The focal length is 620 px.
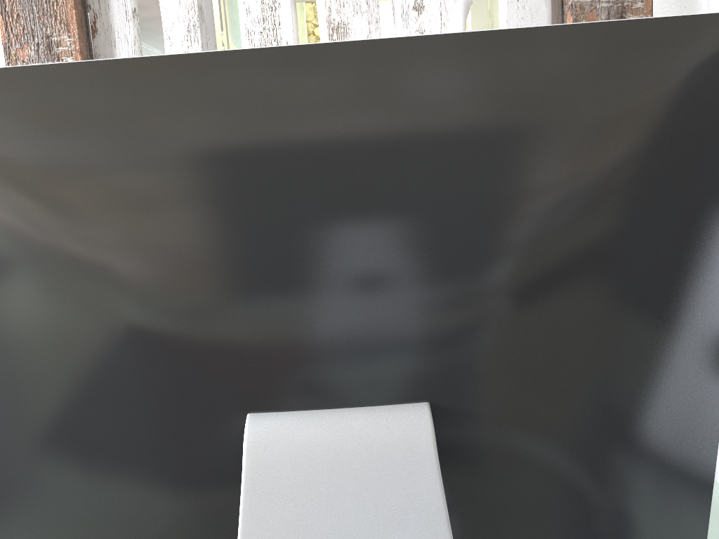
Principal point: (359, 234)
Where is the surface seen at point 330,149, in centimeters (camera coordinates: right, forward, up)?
(-2, 33, 4)

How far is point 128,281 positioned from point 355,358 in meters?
0.13

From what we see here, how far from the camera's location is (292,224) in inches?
13.1

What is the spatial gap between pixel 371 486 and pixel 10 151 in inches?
10.4

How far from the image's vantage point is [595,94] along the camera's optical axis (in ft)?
1.05

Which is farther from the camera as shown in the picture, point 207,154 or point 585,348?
point 585,348

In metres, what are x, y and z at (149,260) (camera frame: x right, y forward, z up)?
(-0.11, 0.34, -0.01)

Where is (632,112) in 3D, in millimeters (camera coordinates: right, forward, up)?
(141, 322, 63)

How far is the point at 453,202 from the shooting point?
329 mm

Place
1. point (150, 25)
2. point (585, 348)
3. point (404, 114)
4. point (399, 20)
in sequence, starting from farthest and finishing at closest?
point (150, 25), point (399, 20), point (585, 348), point (404, 114)

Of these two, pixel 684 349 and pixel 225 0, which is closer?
pixel 684 349

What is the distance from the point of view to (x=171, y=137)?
0.33 meters

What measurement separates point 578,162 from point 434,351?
0.13m

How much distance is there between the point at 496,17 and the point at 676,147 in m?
3.65

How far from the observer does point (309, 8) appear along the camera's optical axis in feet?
12.1

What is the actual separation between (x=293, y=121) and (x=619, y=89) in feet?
0.56

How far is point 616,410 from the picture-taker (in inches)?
14.6

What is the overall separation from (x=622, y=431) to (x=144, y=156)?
320 millimetres

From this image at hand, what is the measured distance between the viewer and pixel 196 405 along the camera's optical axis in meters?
0.36

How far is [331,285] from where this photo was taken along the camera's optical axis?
339mm

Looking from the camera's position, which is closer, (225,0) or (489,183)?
(489,183)

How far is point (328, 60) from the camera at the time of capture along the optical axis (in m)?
0.32

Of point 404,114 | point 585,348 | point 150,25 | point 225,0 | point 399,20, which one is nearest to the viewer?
point 404,114
